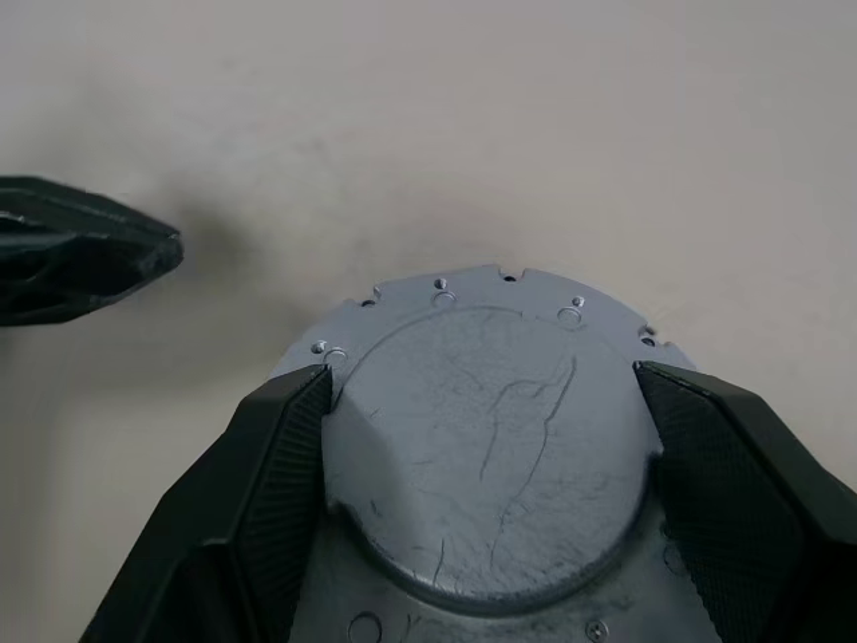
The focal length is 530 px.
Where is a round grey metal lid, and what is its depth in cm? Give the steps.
Position in the image: (492, 436)
Endpoints: (280, 363), (644, 492)
Apparent span = √((644 - 280)² + (492 - 363)²) = 386 px
Actual span ≈ 6.8 cm
Distance = focal length · actual span / apparent span = 530 · 6.8 / 386 = 9.3 cm
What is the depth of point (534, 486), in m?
0.083
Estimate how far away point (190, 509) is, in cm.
6.0
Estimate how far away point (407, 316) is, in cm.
10.8
